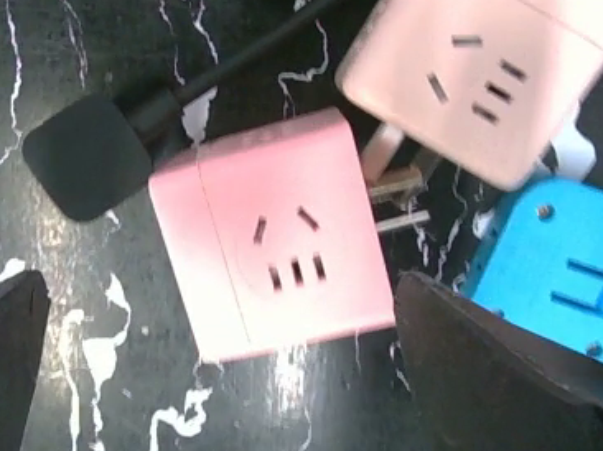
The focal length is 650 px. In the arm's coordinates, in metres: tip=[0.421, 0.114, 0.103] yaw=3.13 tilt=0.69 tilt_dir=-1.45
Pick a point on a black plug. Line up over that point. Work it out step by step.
Black plug: at (91, 158)
Spot straight below the gripper: (234, 247)
Gap right in the image ≈ -0.047 m
Gap up in the image ≈ 0.022 m
Image right, in the arm's axes = (cos(yaw), sin(yaw)) = (cos(3.13), sin(3.13)) = (-1.000, 0.012)
Image up, in the arm's axes = (-sin(yaw), cos(yaw)) = (-0.012, -1.000)
Move = gap right × image right + gap up × image up = -0.047 × (-1.000, 0.012) + 0.022 × (-0.012, -1.000) = (0.047, -0.023) m
Goal = tip + move = (0.421, 0.114) + (0.047, -0.023) = (0.468, 0.091) m
Length of the move = √(0.047² + (-0.023)²) = 0.052 m
Lined up before moving (within 0.02 m)? 0.052 ≥ 0.02, so no
